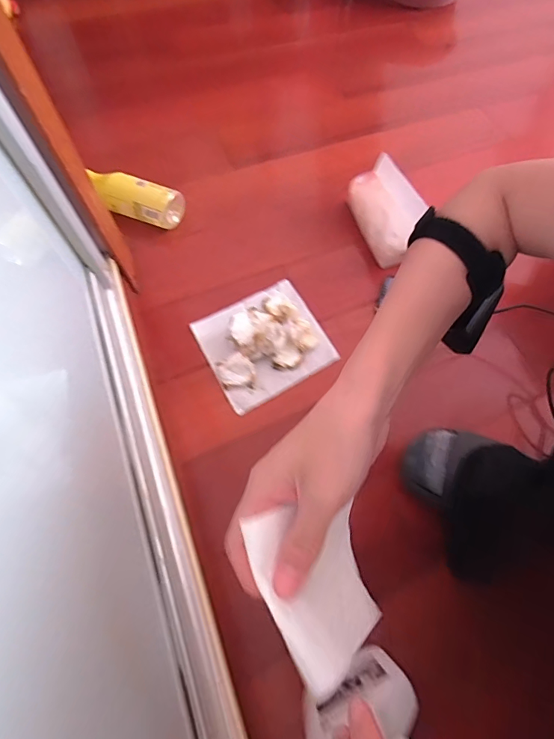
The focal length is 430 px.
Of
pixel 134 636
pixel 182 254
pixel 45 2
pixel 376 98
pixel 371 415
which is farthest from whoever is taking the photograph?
pixel 45 2

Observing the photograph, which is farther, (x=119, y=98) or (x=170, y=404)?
(x=119, y=98)

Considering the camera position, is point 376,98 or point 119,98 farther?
point 119,98

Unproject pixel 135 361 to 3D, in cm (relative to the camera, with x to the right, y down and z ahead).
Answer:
(-17.1, -1.7, 54.7)

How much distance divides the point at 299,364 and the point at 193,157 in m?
0.503

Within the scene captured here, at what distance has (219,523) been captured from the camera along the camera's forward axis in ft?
1.893

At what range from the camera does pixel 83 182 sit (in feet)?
1.698

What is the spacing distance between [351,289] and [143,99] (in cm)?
71.7

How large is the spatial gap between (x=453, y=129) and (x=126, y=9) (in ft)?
3.500

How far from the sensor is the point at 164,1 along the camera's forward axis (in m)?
1.111

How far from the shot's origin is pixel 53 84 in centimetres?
109.9

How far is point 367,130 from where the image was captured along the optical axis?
909 millimetres

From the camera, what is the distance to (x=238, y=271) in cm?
70.5

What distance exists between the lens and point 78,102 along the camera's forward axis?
3.448ft

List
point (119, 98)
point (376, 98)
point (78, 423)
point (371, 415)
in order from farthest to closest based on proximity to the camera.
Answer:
point (119, 98) > point (376, 98) > point (78, 423) > point (371, 415)

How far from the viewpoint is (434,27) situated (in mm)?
957

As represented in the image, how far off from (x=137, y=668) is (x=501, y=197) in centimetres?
61.8

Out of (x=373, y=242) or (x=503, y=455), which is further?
(x=373, y=242)

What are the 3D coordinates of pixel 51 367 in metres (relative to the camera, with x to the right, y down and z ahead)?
(-0.315, -0.012, 0.640)

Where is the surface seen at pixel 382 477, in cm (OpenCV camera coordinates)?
(14.2, 13.5, 58.5)

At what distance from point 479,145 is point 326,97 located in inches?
14.14

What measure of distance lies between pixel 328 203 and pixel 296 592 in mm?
670

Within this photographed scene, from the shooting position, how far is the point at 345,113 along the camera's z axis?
2.924 feet
